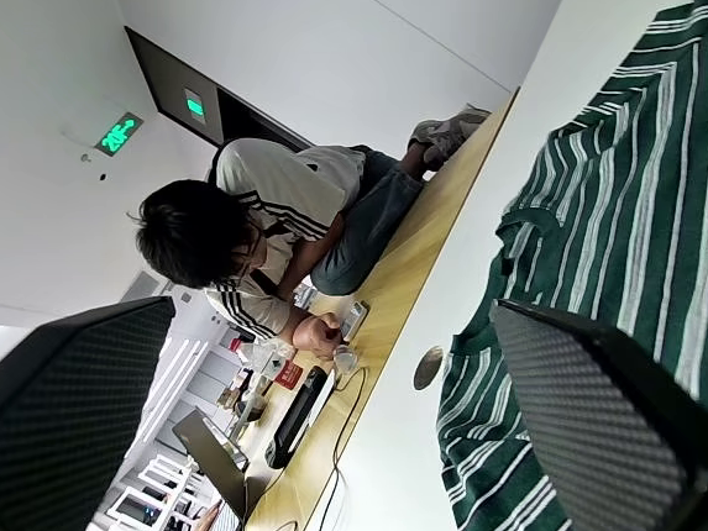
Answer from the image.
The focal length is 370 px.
From the viewpoint of this photo, the surface at <609, 248> is 23.8 centimetres away.
From the viewpoint of this photo, the surface at <564, 137> is 38.8 centimetres away.
From the viewpoint of this photo, the surface at <692, 36> is 29.1 centimetres away.
From the viewpoint of this photo, the surface at <399, 288> is 64.9 centimetres away.
From the viewpoint of this photo, the surface at <19, 156> is 216.9 centimetres away.
From the viewpoint of this photo, the surface at <108, 36> is 239.7 centimetres away.
